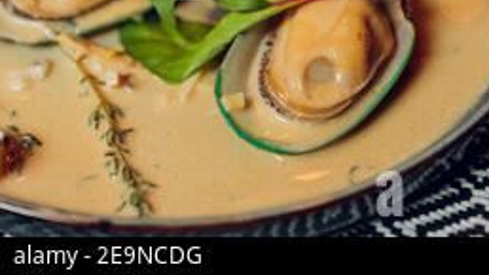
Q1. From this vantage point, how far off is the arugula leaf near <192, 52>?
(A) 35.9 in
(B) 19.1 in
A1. B

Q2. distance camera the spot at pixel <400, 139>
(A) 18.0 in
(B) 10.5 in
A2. A

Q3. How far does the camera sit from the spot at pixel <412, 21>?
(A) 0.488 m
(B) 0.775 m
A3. A

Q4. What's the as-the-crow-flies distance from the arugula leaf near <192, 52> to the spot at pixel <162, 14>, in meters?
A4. 0.015 m

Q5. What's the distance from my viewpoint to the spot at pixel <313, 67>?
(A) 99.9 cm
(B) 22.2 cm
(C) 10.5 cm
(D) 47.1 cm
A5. D

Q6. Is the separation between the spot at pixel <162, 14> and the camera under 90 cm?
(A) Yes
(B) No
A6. A

